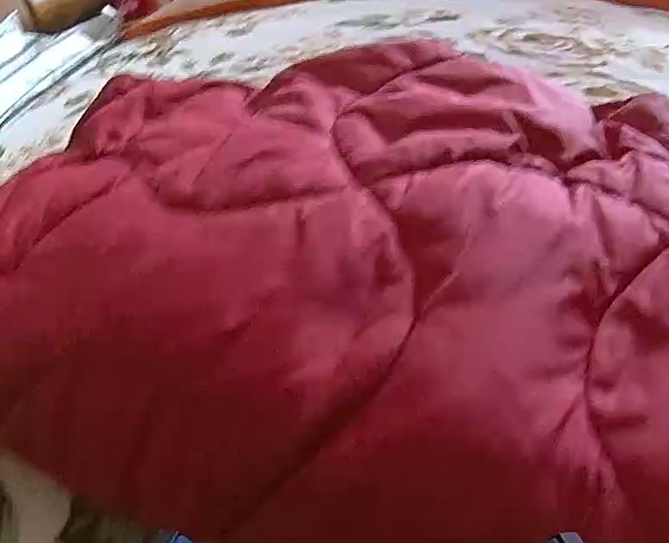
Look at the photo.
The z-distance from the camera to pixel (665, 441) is 5 inches.
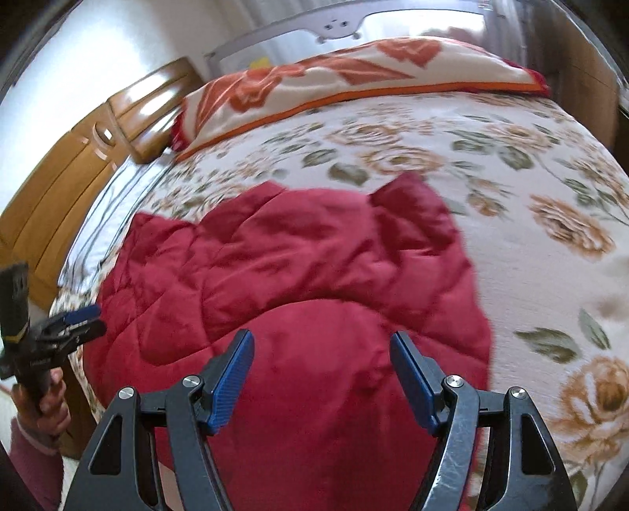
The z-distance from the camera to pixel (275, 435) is 4 inches.
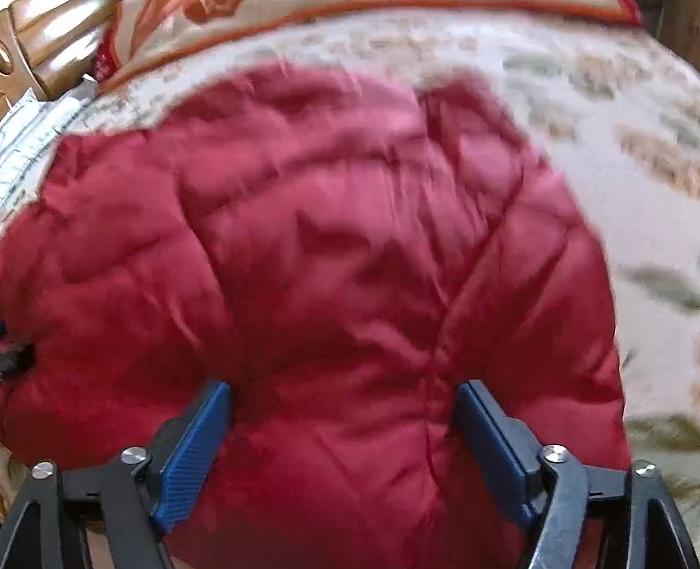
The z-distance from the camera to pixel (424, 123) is 7 inches.
